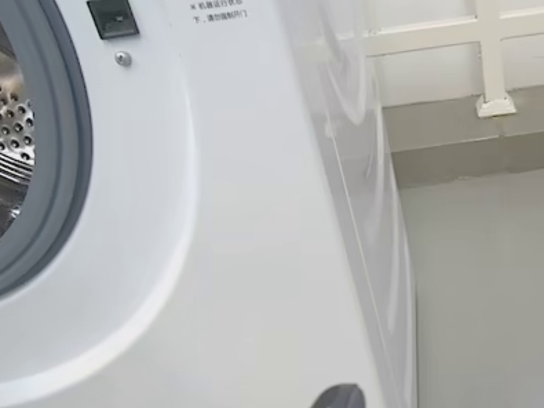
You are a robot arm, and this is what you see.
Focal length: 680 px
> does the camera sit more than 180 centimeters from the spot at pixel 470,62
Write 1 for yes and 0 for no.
0
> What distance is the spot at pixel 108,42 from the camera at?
Around 42.7 centimeters.
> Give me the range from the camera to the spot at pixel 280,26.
I'd say 39.0 centimeters.
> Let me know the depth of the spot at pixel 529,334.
Looks like 76.4 centimeters.
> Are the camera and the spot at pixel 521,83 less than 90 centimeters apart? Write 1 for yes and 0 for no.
0
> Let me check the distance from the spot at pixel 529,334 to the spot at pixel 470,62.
About 64.9 centimeters, straight-line.
